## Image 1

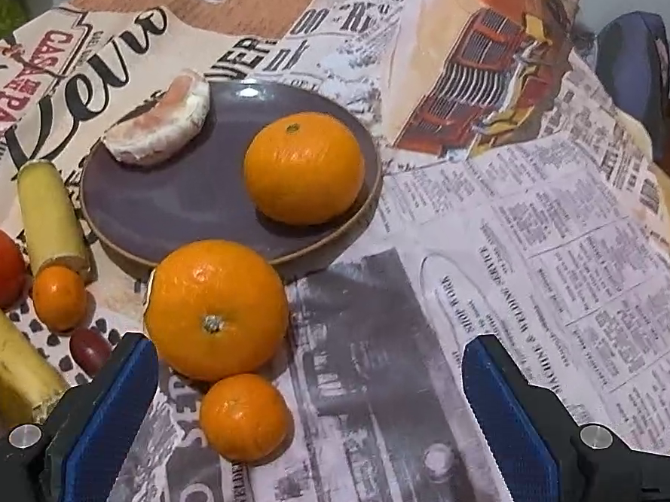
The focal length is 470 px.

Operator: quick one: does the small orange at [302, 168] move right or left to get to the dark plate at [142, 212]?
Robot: left
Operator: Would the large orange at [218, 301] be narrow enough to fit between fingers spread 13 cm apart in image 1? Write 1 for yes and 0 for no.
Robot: 1
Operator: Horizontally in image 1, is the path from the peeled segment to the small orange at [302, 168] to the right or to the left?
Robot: right
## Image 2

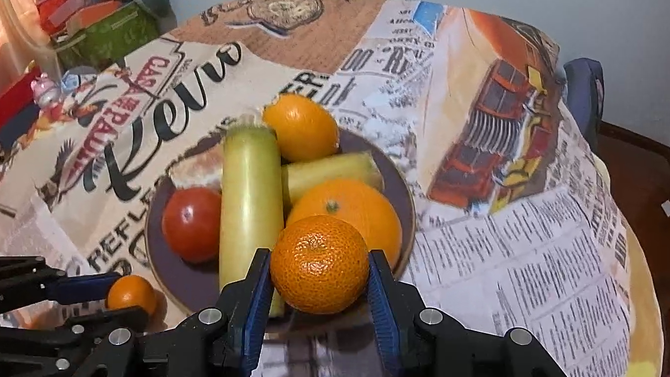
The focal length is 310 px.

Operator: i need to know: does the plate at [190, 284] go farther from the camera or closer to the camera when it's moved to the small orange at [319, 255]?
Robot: closer
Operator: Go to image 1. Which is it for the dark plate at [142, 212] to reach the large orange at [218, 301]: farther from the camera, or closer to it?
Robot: closer
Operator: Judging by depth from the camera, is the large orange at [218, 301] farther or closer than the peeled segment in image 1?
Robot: closer
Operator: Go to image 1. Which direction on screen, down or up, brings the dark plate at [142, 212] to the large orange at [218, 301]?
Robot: down
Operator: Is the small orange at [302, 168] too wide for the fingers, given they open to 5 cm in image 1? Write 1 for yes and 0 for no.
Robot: 1
